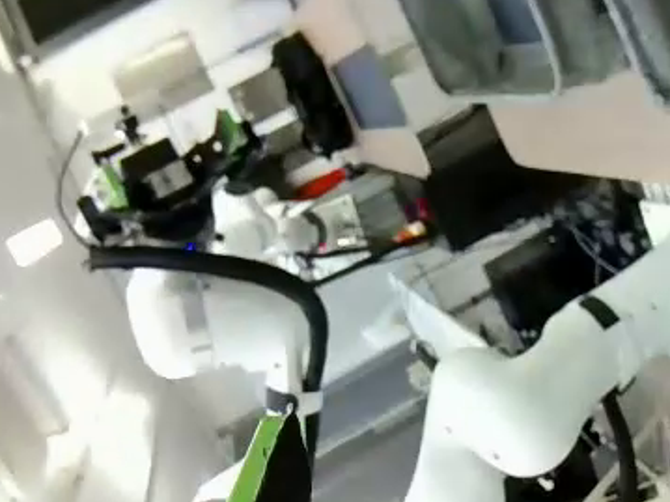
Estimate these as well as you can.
Q1. Is the spot at pixel (652, 140) farther from the camera than the spot at pixel (21, 43)?
A1. nope

Q2. The spot at pixel (51, 237) is further than the spot at pixel (129, 448) by how much? Roughly is fine.
A2. Depth difference is 0.9 m.

Q3. What's the depth of the spot at pixel (288, 357) in this frame? Roughly is fine.
A3. Approximately 0.7 m.

Q4. Estimate how far from the lens the spot at pixel (413, 275) is. Roughly is fine.
A4. About 2.8 m.

Q5. Give the depth of the spot at pixel (10, 493) relative to the camera. Roughly is fine.
A5. Looks like 2.4 m.

Q6. What's the 3D distance the spot at pixel (288, 357) to the spot at pixel (10, 493)? Roughly is fine.
A6. ~2.3 m

